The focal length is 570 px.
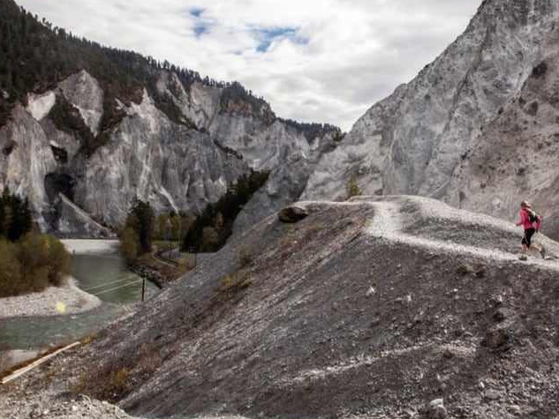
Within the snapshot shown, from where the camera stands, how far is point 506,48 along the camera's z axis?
57696mm

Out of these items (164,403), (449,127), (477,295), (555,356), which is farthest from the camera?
(449,127)

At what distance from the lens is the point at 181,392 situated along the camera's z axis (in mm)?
15213

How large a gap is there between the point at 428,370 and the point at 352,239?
9.98 meters

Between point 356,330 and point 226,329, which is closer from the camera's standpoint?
point 356,330

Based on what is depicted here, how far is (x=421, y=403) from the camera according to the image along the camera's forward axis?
9610mm

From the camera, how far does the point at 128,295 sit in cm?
6466

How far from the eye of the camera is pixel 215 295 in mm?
23541

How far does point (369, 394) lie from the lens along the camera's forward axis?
10395 mm

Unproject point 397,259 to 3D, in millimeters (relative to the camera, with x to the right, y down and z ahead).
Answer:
(3353, 1428, 15882)

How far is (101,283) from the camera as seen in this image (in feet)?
241

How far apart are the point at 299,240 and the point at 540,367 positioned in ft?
51.5

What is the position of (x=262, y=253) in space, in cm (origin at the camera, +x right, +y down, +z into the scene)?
(-72, 198, 2564)

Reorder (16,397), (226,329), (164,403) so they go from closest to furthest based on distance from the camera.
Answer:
(164,403) < (226,329) < (16,397)

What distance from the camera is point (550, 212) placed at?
3160 cm

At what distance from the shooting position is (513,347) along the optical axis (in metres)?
9.86

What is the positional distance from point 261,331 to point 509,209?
28.3 metres

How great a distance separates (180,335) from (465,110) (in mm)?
45876

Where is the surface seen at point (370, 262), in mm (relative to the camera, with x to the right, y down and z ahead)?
(2722, 1584, 16820)

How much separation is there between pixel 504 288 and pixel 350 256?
711cm

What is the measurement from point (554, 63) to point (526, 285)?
37078mm

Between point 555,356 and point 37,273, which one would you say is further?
point 37,273

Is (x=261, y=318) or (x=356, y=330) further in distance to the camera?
(x=261, y=318)
